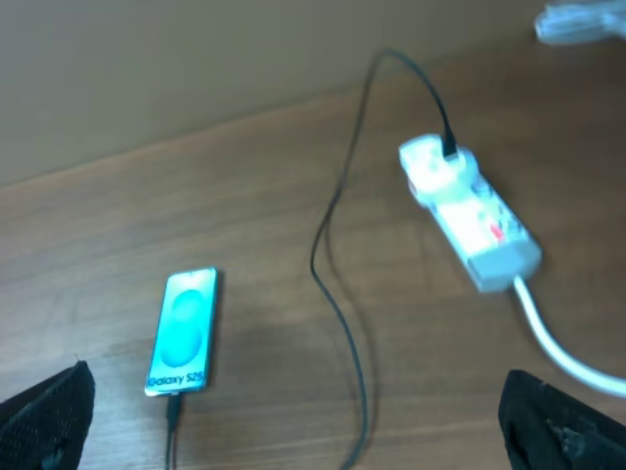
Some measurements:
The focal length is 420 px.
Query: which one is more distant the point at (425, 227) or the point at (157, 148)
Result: the point at (157, 148)
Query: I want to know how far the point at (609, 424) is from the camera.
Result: 0.069 meters
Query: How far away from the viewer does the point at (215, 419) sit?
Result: 0.405 meters
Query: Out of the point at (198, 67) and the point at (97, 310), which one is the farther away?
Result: the point at (198, 67)
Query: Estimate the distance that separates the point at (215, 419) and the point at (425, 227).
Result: 0.298 meters
